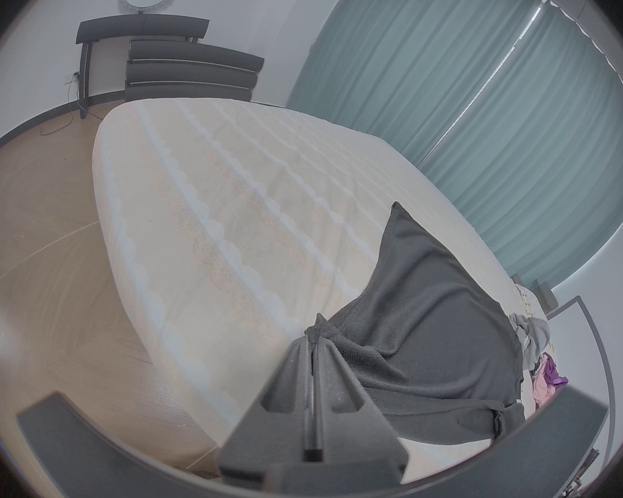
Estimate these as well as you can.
more distant of the point at (345,138) / the point at (392,143): The point at (392,143).
camera-to-point at (198,285) distance: 12 centimetres.
range offset the point at (289,183) behind the point at (189,309): 14 centimetres.
camera range to the point at (459,357): 18 centimetres.
